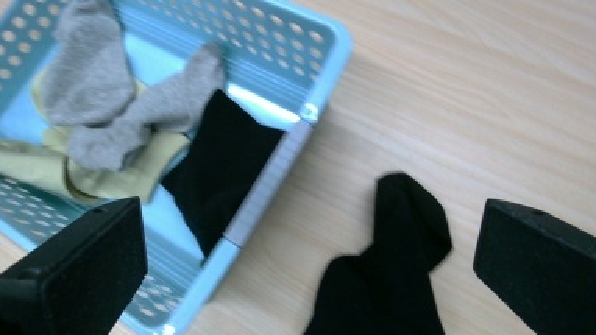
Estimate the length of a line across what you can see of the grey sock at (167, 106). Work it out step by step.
Physical size ≈ 13.5 cm
Opposite edges: (80, 163), (224, 70)
Size in the image = √((224 − 80)² + (163 − 70)²) = 171 px
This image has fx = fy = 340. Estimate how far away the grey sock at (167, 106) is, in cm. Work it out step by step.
Distance from the camera = focal length × physical size / size in the image = 340 × 13.5 / 171 = 26.8 cm
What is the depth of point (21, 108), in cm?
31.6
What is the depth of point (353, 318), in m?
0.242
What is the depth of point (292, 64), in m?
0.263
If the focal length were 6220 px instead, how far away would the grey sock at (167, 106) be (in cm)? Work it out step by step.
Distance from the camera = focal length × physical size / size in the image = 6220 × 13.5 / 171 = 491.1 cm
